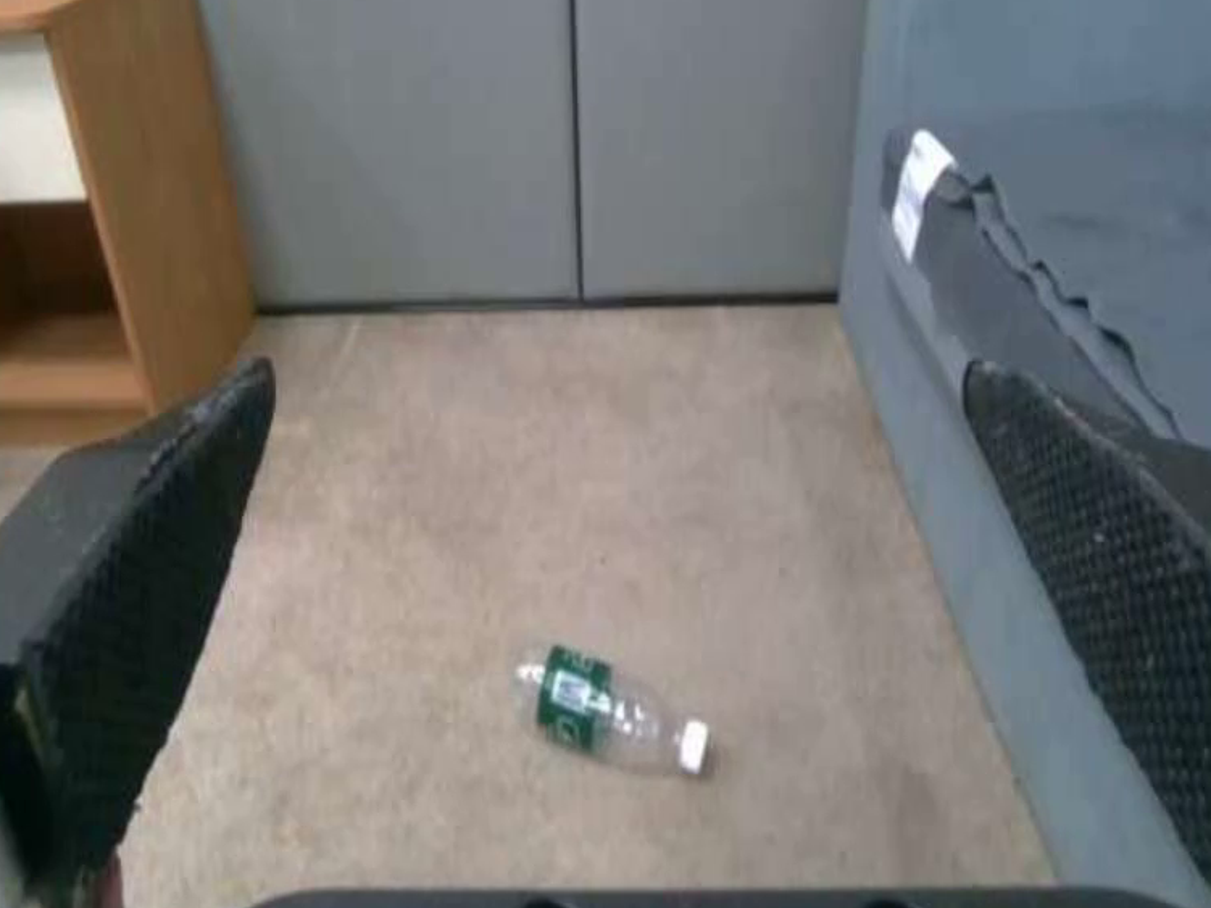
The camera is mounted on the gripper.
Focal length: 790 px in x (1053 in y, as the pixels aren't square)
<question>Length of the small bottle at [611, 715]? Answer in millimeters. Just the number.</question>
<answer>206</answer>
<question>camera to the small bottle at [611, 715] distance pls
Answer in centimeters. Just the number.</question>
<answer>72.7</answer>
